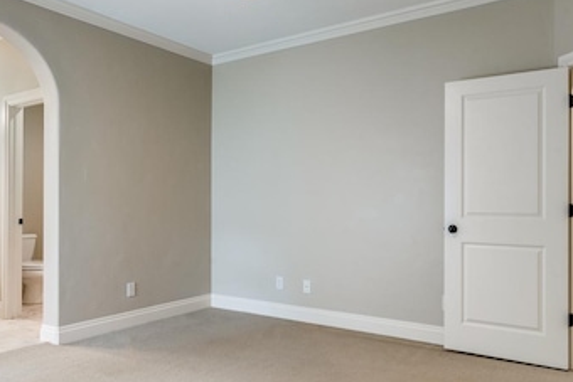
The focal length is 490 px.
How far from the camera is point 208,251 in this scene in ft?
16.7

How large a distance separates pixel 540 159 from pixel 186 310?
3.36 meters

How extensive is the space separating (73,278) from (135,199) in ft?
2.87

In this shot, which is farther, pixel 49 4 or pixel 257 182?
pixel 257 182

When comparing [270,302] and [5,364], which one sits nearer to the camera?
[5,364]

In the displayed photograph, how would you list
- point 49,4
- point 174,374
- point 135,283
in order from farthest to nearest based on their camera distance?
point 135,283 > point 49,4 > point 174,374

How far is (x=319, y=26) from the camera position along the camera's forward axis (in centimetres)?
428

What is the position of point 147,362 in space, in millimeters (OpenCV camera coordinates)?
(-952, 1174, 3309)

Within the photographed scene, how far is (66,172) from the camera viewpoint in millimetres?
3776

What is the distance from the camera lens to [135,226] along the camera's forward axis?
4334mm

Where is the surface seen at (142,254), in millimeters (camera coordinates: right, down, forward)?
(-1307, 580, 4385)

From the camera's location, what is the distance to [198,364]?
3284mm

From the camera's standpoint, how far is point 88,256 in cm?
393

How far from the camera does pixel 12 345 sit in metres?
3.71

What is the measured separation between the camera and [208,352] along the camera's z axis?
140 inches

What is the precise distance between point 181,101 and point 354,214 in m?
2.03

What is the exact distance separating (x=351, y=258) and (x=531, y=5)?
2351 millimetres

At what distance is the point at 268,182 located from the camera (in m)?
4.75

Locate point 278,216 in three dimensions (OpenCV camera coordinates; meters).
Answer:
(-0.08, 0.24, 4.68)

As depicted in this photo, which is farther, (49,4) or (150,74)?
(150,74)

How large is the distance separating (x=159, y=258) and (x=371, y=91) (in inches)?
96.2

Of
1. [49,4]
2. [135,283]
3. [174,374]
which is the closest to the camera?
[174,374]

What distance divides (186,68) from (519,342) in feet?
12.3
